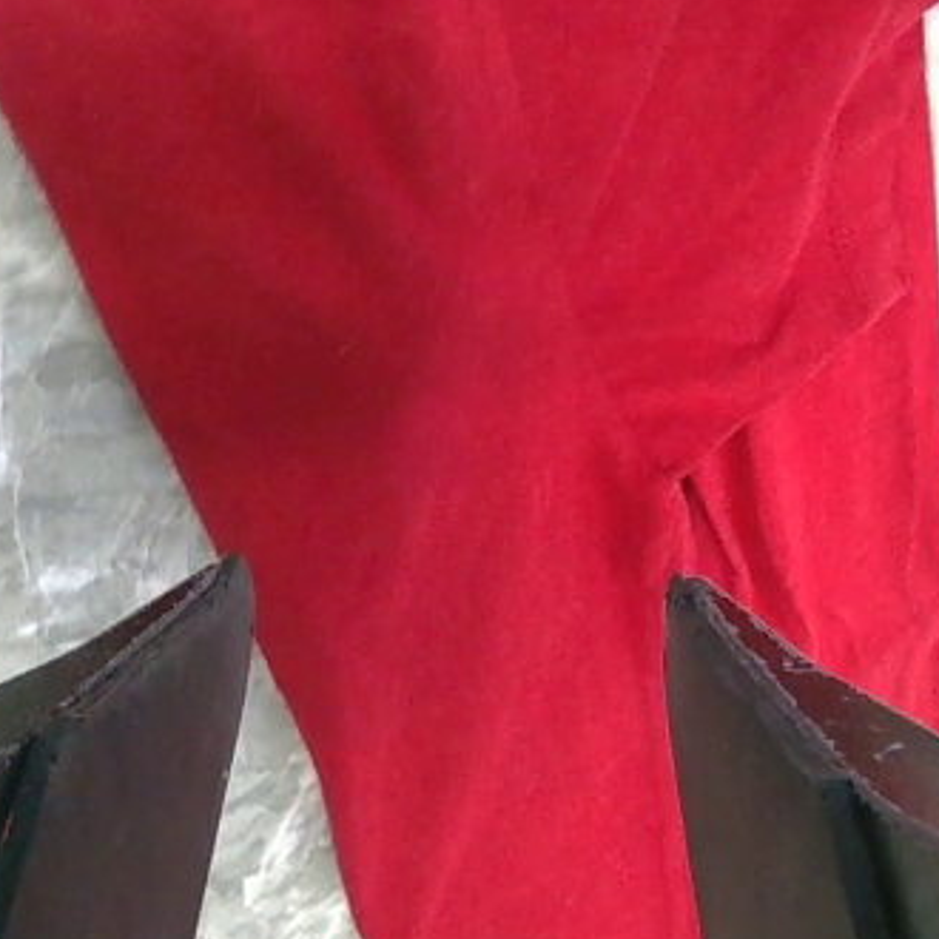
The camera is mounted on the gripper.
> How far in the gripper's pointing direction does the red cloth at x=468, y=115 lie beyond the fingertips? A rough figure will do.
5 in
